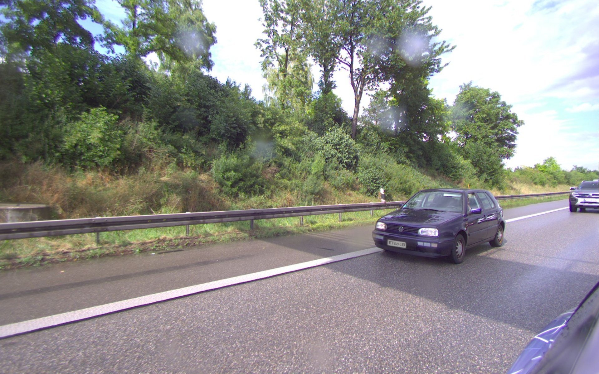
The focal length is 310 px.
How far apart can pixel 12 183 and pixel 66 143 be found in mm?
1820

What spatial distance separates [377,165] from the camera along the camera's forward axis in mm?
19442

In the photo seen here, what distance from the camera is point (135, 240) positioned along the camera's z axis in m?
7.22

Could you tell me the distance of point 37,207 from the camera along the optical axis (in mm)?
7380

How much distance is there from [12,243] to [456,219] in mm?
9021

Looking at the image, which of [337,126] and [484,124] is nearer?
[337,126]

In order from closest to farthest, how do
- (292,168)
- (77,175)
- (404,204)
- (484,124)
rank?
1. (404,204)
2. (77,175)
3. (292,168)
4. (484,124)

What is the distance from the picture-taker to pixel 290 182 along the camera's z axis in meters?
14.4

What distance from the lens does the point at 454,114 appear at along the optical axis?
37.3 m

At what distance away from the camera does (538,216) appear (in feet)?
47.5

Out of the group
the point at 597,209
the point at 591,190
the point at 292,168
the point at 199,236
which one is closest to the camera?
the point at 199,236

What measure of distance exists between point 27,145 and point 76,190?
7.57ft

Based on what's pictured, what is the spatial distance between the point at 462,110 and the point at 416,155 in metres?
12.9

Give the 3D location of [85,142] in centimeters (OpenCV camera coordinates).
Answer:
(-721, -136, 1061)

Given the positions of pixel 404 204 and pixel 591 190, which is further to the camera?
pixel 591 190

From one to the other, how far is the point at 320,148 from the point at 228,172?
7550 mm

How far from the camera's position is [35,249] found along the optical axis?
6160 mm

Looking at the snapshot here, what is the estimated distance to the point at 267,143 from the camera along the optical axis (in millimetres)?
15761

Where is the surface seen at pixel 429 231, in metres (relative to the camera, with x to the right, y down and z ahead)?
(2.55, 0.89, 5.90)

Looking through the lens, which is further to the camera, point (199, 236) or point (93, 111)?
point (93, 111)

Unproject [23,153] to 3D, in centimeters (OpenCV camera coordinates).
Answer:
(-845, -91, 962)

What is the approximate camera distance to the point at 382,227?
6.52 m

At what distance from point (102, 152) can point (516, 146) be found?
4213 cm
